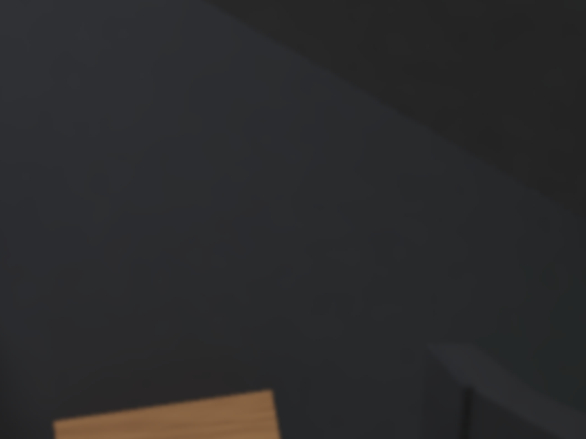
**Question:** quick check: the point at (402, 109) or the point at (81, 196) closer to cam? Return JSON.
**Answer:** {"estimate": "point at (81, 196)"}

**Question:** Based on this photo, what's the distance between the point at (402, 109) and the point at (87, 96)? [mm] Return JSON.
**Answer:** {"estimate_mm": 465}

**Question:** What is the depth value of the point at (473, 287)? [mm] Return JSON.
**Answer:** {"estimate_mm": 317}

